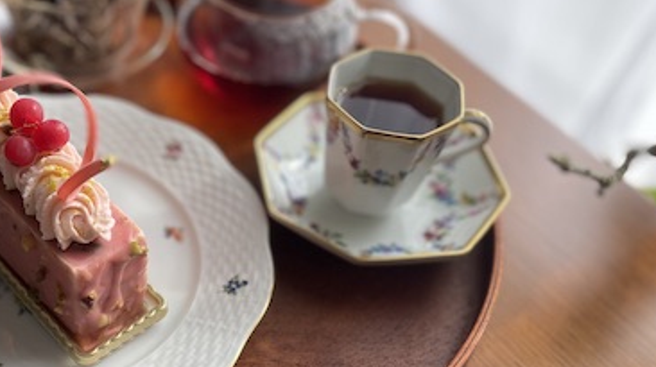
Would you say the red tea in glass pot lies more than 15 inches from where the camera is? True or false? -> true
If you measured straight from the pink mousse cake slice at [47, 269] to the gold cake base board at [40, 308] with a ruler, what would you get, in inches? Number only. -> 1.2
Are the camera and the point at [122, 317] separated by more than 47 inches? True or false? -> false
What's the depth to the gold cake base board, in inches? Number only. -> 25.5
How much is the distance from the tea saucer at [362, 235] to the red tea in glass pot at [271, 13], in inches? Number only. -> 6.3
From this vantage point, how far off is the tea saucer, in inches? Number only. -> 27.0
